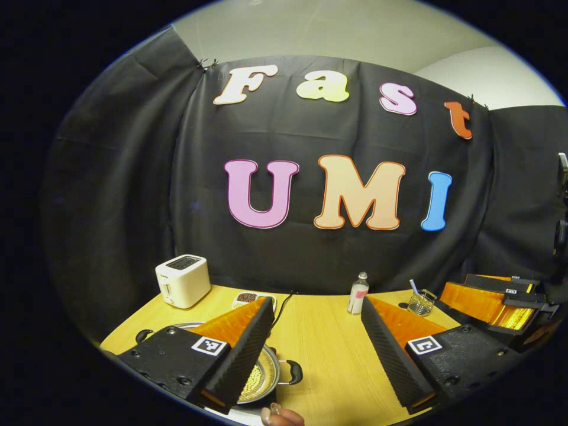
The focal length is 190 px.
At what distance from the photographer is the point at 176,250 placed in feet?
2.582

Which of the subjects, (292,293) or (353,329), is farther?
(292,293)

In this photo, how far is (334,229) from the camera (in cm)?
69.0

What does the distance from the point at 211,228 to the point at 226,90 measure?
28.72 inches

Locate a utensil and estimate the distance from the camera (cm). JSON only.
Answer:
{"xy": [422, 302], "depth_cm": 46.8}

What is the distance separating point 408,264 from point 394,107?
0.802 meters

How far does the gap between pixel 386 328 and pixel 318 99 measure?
0.838 m

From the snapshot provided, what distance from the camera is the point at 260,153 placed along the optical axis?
27.98 inches

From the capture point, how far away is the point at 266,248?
743 mm

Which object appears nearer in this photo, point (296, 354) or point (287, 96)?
point (296, 354)

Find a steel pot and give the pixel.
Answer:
(262, 374)

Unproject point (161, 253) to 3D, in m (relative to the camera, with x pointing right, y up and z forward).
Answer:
(-0.571, -0.197, 0.717)

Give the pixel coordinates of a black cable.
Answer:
(283, 305)

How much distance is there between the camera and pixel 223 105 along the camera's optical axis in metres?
0.708

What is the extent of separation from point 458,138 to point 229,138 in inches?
41.32

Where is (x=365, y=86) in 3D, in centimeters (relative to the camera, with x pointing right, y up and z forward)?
(32.5, 65.0, 60.3)

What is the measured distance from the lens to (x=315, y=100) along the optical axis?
2.127ft

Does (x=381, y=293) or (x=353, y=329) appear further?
(x=381, y=293)

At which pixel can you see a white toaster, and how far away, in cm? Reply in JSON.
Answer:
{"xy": [182, 280], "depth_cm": 52.2}

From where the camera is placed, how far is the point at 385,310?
4.04 inches

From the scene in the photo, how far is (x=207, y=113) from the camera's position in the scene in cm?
71.9

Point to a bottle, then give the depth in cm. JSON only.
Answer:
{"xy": [358, 293], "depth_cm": 53.7}

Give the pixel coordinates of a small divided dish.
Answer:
(247, 297)
